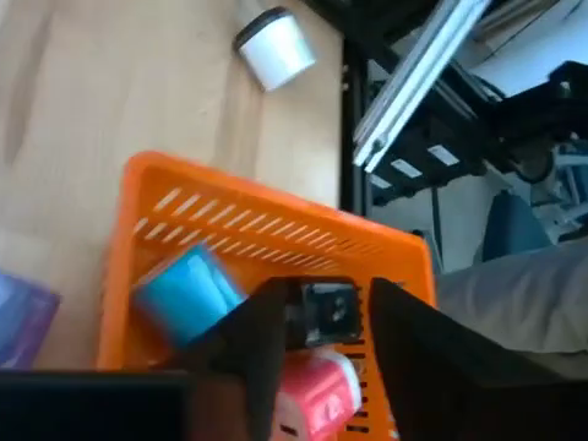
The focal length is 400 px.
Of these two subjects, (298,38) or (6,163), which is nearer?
(6,163)

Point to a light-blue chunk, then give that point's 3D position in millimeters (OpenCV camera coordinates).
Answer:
[185, 294], at (-36, 25, 131)

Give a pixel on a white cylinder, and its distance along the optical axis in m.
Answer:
(276,48), 0.212 m

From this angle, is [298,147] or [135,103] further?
[298,147]

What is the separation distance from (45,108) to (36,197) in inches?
1.43

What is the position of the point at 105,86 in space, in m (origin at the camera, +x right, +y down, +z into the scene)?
(-0.081, -0.058, 0.169)

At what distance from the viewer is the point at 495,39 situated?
3215 mm

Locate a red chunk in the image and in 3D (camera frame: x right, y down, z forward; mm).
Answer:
(316, 386), at (9, 63, 150)

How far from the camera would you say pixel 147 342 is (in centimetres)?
14.8

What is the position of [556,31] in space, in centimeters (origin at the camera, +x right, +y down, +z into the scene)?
(166.2, -119.7, 251.2)

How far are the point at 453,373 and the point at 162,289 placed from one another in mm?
97

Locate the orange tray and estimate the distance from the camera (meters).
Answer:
(157, 184), 0.114 meters

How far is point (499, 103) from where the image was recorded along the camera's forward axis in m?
0.439

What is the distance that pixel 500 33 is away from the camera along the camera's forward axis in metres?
3.181

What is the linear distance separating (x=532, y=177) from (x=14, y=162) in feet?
1.690

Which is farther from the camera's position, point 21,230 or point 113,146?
point 113,146

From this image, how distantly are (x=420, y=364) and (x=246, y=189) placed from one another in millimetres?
75

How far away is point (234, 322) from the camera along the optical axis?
0.247 feet

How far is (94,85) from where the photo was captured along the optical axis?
165 millimetres

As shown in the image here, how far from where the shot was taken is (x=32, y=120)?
0.145 meters

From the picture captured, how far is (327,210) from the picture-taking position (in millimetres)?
149
